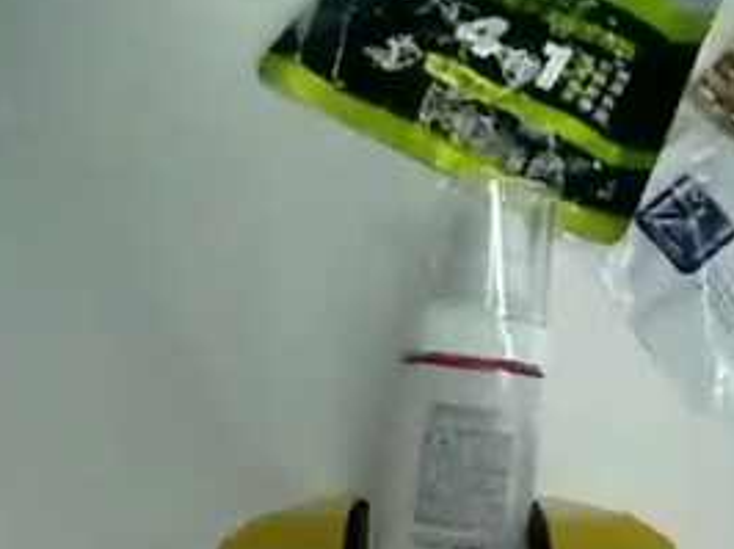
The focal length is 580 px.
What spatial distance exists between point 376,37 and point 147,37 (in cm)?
8.1

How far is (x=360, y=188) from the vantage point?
152 mm

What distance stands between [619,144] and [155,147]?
13.4cm

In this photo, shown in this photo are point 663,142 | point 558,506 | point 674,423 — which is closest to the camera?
point 558,506

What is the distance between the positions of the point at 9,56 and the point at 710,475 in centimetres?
27.4

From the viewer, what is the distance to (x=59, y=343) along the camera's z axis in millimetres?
150

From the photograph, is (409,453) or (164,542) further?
(164,542)

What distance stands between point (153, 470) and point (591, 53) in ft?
0.549

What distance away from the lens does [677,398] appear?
12.5 centimetres

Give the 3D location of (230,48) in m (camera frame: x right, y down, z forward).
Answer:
(-0.045, -0.071, 0.174)

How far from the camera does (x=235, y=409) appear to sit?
0.138 meters

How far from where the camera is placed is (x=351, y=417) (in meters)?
0.134

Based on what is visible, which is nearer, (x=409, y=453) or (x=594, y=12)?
(x=409, y=453)

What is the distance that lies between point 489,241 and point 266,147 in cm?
7.4

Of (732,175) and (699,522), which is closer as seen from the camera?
(699,522)

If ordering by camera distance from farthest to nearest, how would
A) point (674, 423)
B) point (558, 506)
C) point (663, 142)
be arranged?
point (663, 142)
point (674, 423)
point (558, 506)

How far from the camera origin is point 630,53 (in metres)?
0.154

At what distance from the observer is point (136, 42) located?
0.593 feet

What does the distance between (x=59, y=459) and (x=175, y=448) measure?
1.48 inches

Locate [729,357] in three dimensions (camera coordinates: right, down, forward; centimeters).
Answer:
(9.0, 2.2, 12.6)

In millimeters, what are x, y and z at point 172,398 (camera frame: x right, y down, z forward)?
(-50, 31, 141)

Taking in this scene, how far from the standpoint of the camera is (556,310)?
136mm

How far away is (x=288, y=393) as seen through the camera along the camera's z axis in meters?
0.138
